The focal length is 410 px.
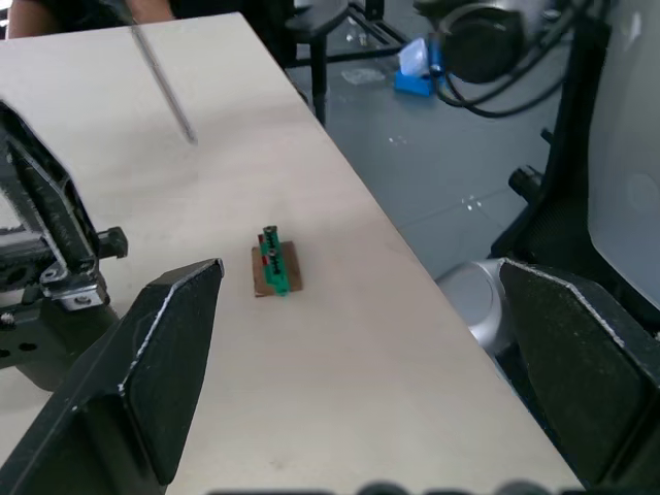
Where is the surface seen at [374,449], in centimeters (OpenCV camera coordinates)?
(2.0, 8.8, 17.5)

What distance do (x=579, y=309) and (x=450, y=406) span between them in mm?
132

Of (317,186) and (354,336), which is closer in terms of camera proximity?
(354,336)

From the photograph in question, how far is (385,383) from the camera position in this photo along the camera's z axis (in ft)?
0.645

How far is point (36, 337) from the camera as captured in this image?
15.7 cm

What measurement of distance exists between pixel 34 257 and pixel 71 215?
0.028m

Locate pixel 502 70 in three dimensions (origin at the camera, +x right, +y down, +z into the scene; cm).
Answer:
(11.3, -11.4, 26.0)

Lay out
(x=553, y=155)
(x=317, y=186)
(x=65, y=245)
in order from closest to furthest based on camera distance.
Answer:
1. (x=65, y=245)
2. (x=317, y=186)
3. (x=553, y=155)

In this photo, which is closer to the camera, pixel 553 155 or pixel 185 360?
pixel 185 360

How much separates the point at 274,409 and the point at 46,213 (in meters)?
0.125

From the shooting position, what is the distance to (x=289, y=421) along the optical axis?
0.185 meters

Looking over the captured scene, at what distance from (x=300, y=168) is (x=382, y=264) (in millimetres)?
116

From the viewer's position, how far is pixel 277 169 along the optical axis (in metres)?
0.323

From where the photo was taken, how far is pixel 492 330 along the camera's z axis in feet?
1.047

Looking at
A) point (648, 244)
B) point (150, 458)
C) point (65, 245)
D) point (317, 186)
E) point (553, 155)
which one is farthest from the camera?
point (553, 155)

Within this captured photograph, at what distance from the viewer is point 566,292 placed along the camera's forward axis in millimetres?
75

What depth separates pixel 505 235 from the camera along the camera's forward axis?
0.612 metres

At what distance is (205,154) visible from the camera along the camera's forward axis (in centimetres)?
34.1

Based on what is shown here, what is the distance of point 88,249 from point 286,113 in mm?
260

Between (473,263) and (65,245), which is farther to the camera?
(473,263)

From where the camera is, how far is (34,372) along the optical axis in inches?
6.94

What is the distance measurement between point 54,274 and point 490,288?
0.309 metres

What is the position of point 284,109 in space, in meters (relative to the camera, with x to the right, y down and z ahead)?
(-0.043, -0.132, 0.391)
